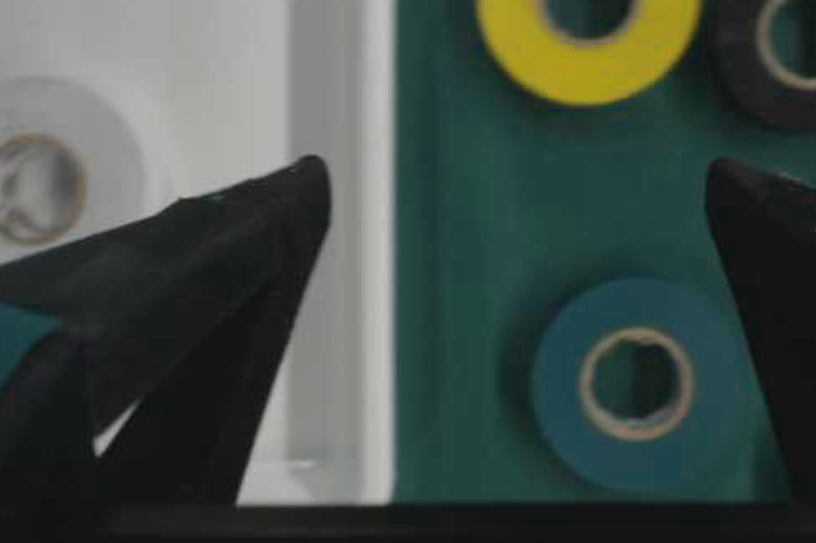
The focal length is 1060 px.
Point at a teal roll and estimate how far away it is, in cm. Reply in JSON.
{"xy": [651, 452], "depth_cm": 35.4}
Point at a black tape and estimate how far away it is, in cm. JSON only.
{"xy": [793, 109], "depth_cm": 35.8}
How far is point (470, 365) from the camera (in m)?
0.37
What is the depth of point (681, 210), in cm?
37.6
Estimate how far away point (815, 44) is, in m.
0.37
